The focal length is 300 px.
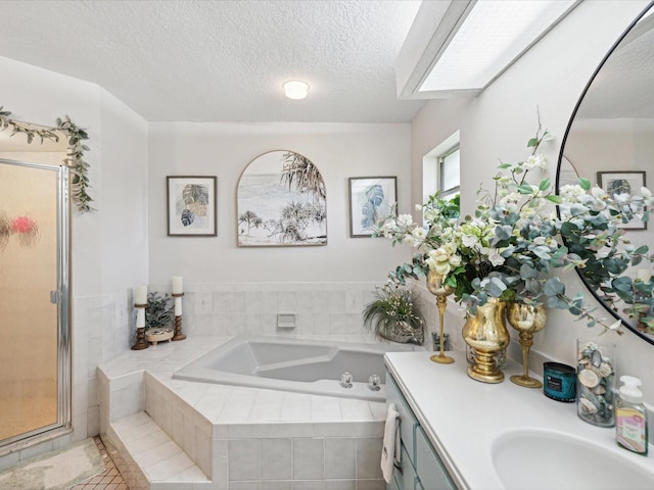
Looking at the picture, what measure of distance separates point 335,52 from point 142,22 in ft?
3.25

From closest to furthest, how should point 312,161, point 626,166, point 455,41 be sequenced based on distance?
point 626,166 < point 455,41 < point 312,161

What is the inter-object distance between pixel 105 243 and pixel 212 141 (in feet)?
3.98

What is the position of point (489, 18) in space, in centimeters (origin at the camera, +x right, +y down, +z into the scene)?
(53, -73, 96)

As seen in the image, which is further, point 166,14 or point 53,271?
point 53,271

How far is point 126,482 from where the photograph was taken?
5.45 ft

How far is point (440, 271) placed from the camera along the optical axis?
101 centimetres

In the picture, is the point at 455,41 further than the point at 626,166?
Yes

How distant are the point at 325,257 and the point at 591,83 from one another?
6.88 ft

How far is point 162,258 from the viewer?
2670mm

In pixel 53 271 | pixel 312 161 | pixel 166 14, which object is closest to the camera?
pixel 166 14

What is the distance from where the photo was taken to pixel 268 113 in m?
2.52

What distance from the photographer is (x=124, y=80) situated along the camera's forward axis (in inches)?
78.4

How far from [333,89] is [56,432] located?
9.68 ft

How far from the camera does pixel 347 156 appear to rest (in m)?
2.72

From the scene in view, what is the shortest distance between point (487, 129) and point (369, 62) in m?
0.86

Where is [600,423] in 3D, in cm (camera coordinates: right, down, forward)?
(72, 47, 78)

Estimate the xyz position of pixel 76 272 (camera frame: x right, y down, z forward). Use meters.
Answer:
(-1.70, 0.18, 2.01)

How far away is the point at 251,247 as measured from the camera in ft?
8.85

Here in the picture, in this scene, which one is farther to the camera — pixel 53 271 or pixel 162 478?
pixel 53 271

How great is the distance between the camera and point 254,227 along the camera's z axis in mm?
2686

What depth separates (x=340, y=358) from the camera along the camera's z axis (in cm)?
238

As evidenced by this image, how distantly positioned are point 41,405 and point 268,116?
2633 millimetres
